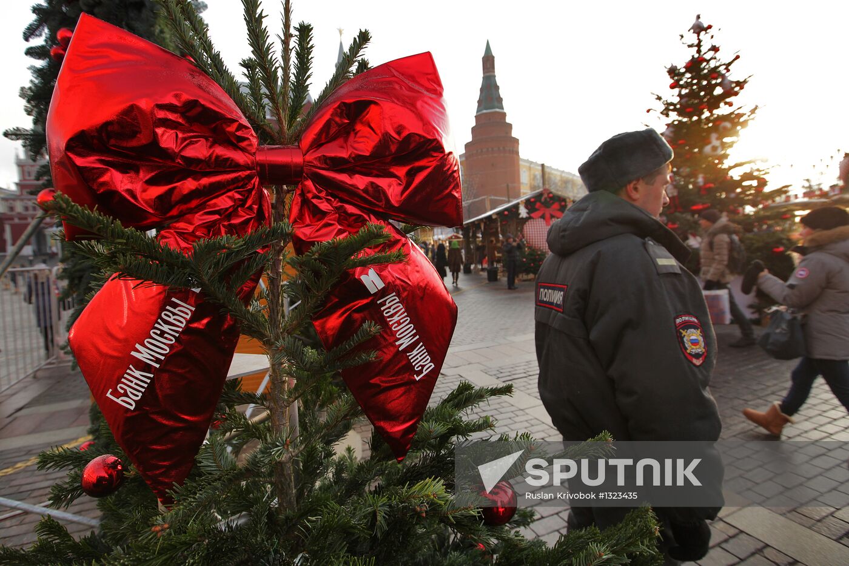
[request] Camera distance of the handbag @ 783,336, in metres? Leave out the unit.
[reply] 3.951
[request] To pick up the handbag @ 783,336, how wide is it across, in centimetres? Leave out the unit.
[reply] 35.4
